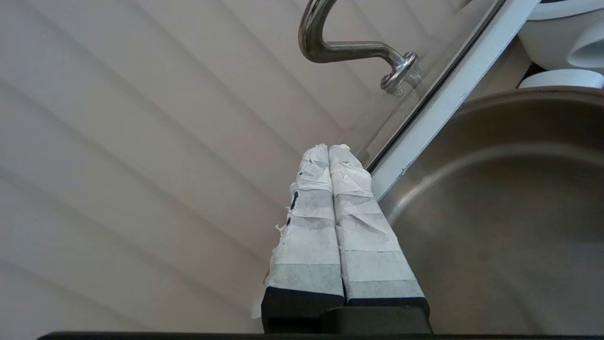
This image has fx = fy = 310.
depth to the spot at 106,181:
34.1 centimetres
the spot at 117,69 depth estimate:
32.6 centimetres
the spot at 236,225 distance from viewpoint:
43.9 centimetres
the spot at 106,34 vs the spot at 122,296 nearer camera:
the spot at 106,34
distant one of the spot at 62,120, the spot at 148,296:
the spot at 148,296
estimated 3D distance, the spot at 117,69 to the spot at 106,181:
12.3 centimetres
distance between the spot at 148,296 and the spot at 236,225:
13.9 centimetres
